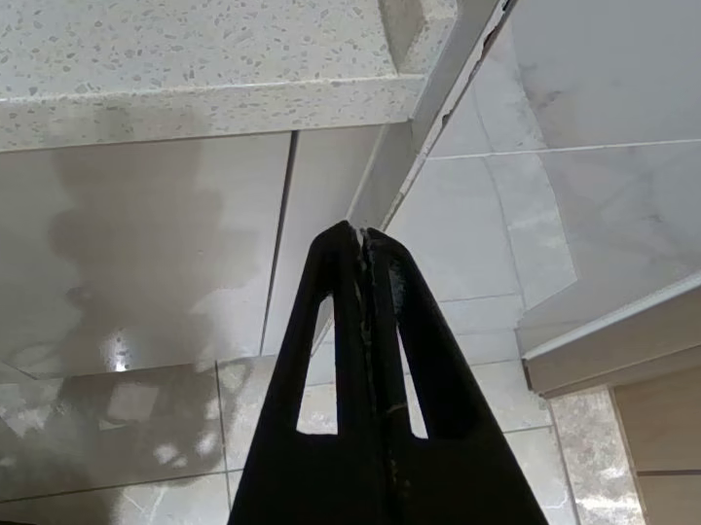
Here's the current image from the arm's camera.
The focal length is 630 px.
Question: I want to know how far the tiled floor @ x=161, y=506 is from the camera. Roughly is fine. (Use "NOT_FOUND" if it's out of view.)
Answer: About 37 inches from the camera.

